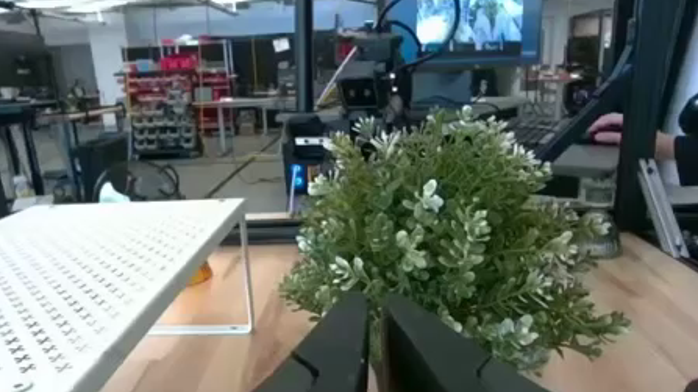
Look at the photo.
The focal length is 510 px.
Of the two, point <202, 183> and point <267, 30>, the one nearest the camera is point <202, 183>.
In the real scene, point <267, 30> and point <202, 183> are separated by 1.59m, point to point.
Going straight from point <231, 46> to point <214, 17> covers 0.29m.
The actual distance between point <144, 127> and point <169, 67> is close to 0.50m.
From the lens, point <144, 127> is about 3.86m away.
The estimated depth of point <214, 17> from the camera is 4.10m.
